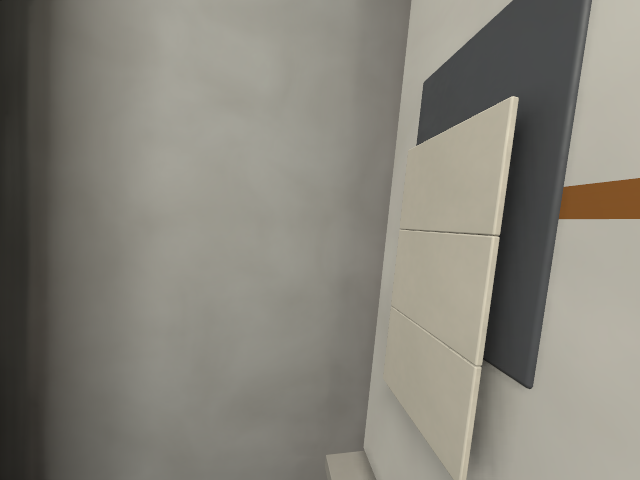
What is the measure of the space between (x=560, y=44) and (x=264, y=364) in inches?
43.48

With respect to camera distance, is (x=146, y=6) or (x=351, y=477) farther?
(x=146, y=6)

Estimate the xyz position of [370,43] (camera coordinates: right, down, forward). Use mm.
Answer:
(196, -762, 920)

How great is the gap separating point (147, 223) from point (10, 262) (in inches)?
16.24

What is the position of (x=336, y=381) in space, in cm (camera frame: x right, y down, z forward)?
(7.0, 60.0, 100.5)

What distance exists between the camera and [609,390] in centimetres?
23.0

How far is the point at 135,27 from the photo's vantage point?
768 mm

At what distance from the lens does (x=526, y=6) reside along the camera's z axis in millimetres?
334

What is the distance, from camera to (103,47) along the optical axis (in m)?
0.755

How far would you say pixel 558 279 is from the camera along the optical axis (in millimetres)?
277

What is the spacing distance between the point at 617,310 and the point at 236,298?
913mm

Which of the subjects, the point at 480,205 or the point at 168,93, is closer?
the point at 480,205

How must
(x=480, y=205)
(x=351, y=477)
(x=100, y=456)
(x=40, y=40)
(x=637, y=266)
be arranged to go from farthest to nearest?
(x=100, y=456) → (x=40, y=40) → (x=351, y=477) → (x=480, y=205) → (x=637, y=266)

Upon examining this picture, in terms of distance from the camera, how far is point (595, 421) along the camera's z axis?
0.781 ft

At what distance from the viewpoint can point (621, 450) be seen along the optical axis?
0.220m

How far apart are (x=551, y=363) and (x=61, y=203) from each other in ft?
4.062

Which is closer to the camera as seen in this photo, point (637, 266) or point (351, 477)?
point (637, 266)

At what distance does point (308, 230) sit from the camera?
0.931 m

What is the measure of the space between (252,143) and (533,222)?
2.732ft

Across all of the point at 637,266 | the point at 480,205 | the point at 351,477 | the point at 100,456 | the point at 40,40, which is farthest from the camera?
the point at 100,456

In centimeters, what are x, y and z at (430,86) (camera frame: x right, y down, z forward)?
(25.1, -34.8, 53.8)

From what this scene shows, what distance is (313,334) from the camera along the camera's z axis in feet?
3.178

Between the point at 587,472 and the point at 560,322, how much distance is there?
0.145 meters
